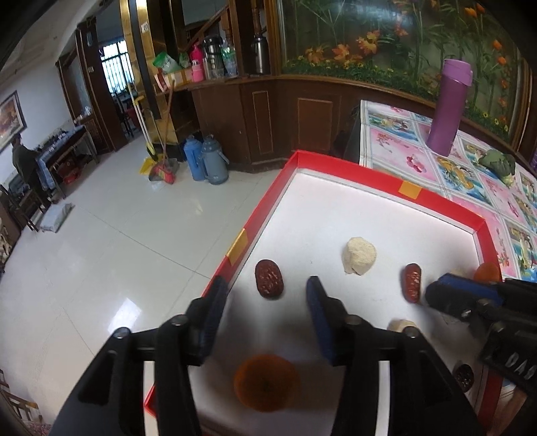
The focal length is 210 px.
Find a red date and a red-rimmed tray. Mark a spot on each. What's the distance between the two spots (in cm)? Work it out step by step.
Red date: pixel (269, 278), depth ~ 12.8 cm
Red-rimmed tray: pixel (358, 174), depth ~ 19.5 cm
Difference across the image ~ 12.8 cm
Depth difference = 19.5 - 12.8 = 6.7 cm
Distance = sqrt(difference across the image**2 + depth difference**2) = sqrt(12.8**2 + 6.7**2) = 14.4 cm
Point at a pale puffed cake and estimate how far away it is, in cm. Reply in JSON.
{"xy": [359, 257], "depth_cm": 13.2}
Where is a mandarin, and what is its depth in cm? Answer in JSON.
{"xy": [267, 382], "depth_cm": 7.6}
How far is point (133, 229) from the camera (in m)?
1.272
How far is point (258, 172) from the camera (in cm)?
153.4
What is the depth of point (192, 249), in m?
1.120
